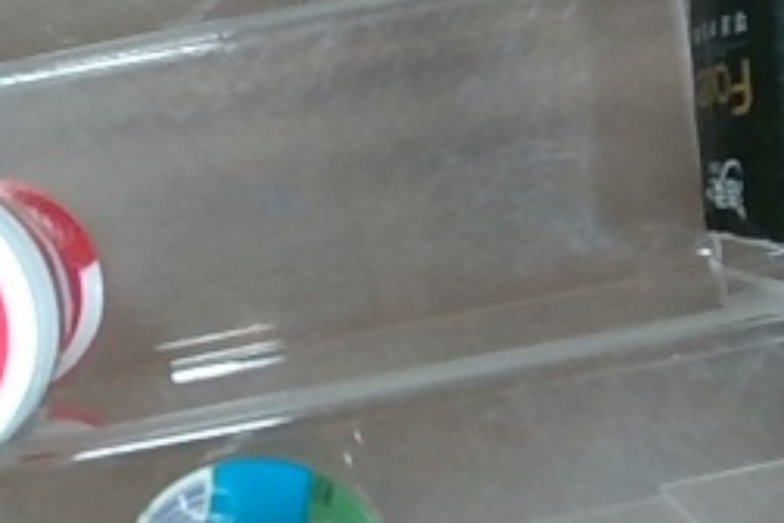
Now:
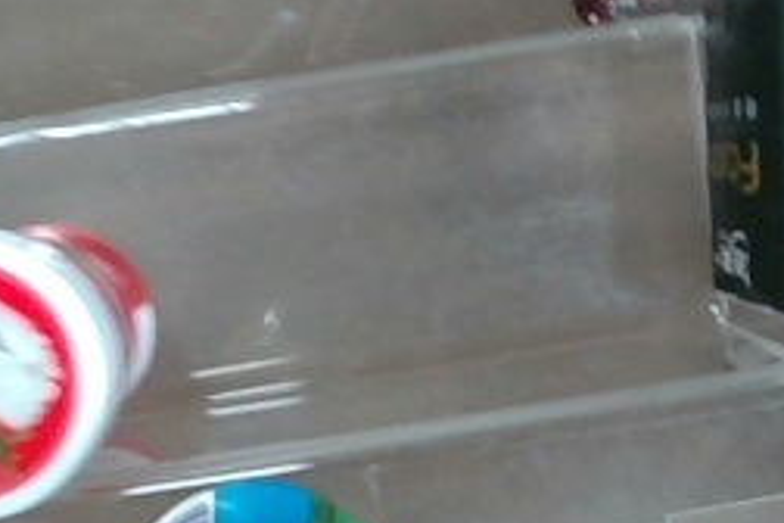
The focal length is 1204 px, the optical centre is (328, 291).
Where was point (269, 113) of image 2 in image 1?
[222, 55]
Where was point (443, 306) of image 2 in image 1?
[416, 259]
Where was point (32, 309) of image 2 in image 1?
out of view
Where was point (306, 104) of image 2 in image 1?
[262, 44]
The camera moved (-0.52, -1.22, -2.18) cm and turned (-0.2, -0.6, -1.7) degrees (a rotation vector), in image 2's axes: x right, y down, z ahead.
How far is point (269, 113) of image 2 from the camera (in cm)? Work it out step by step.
Match in image 1: (222, 55)
Lens distortion: small
With the camera's turn undone = (222, 55) rotated by (0.2, 0.6, 1.7) degrees = (242, 48)
Disparity in y = 48 − 113 = -65 px
Pixels from centre = 48 − 291 = -243 px
Depth = (focal length × move down − pixels from centre × move ahead) ÷ disparity = (1204 × (-1.22) − (-243) × (-2.18)) ÷ (-65) = (-1468.88 − 529.74) ÷ (-65) = -1998.62 ÷ (-65) = 30.7 cm
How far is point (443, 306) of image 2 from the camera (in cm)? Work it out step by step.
Match in image 1: (416, 259)
Lens distortion: small
With the camera's turn undone = (416, 259) rotated by (0.2, 0.6, 1.7) degrees = (430, 258)
Disparity in y = 258 − 306 = -48 px
Pixels from centre = 258 − 291 = -33 px
Depth = (focal length × move down − pixels from centre × move ahead) ÷ disparity = (1204 × (-1.22) − (-33) × (-2.18)) ÷ (-48) = (-1468.88 − 71.94) ÷ (-48) = -1540.82 ÷ (-48) = 32.1 cm
